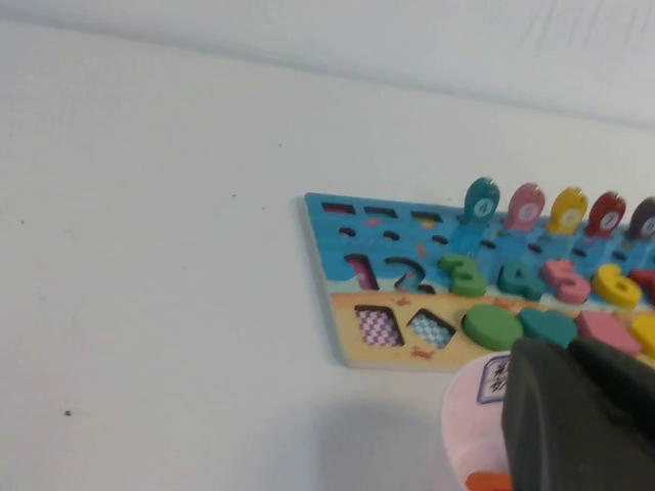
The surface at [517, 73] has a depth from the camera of seventy-eight centimetres.
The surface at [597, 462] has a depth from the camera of seven centimetres.
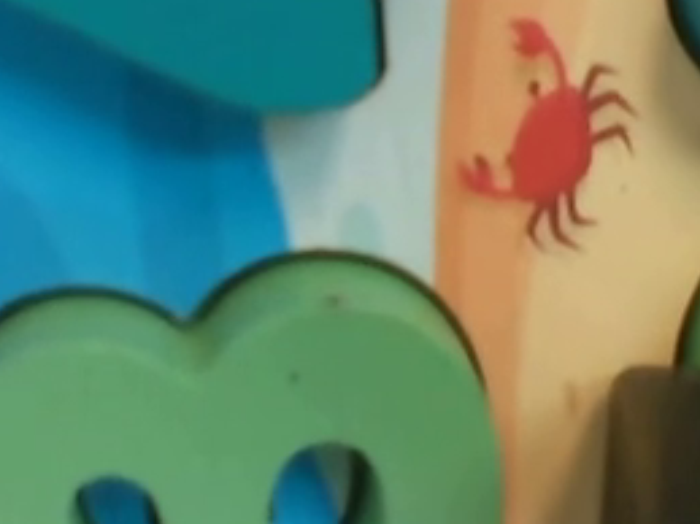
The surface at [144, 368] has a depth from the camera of twelve centimetres.
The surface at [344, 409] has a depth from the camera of twelve centimetres.
